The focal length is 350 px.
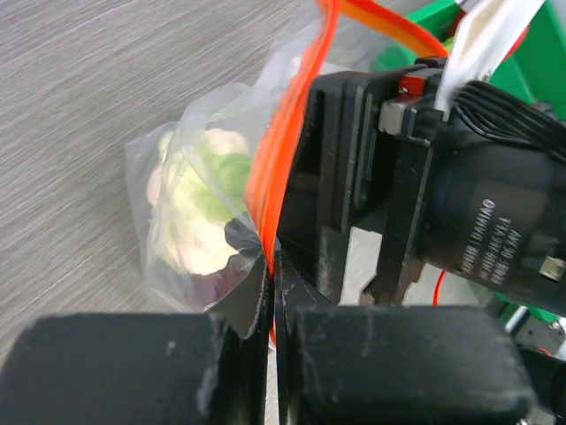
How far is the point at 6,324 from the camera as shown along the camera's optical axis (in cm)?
26.9

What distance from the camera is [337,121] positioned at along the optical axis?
0.357 ft

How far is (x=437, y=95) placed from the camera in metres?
0.114

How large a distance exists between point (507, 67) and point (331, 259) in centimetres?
49.7

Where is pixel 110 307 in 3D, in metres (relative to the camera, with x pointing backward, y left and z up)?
(-0.294, 0.147, -0.080)

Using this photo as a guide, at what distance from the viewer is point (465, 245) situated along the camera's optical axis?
11.7cm

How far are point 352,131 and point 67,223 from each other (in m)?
0.273

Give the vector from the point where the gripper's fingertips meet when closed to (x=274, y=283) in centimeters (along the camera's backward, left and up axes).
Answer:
(4.1, 0.0, -0.3)

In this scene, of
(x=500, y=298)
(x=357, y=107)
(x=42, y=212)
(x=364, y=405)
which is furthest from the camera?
(x=500, y=298)

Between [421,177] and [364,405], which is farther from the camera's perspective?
[421,177]

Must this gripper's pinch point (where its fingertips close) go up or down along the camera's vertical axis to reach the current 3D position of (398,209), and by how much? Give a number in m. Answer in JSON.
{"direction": "up", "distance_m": 0.020}

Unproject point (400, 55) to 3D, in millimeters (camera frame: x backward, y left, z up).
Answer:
(-357, -120, 164)

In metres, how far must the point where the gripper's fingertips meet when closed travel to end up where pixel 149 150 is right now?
0.216

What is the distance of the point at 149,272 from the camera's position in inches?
11.83

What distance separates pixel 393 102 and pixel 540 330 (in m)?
0.488

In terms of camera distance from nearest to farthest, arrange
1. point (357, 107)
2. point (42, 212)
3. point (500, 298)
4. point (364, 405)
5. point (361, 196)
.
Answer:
point (364, 405) < point (357, 107) < point (361, 196) < point (42, 212) < point (500, 298)

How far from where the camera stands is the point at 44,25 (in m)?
0.292

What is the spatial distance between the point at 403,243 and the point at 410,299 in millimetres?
306

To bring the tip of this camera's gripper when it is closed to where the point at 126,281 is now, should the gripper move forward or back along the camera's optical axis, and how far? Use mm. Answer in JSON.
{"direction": "forward", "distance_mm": 150}

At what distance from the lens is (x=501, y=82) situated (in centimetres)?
47.1

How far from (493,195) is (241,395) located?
10.0 cm

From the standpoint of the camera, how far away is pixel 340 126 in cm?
10.9

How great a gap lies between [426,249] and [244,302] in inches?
2.94

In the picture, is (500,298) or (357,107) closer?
(357,107)

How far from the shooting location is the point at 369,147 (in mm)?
118

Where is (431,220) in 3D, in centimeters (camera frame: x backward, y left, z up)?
(-12.2, -5.2, -0.2)

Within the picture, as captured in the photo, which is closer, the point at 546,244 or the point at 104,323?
the point at 104,323
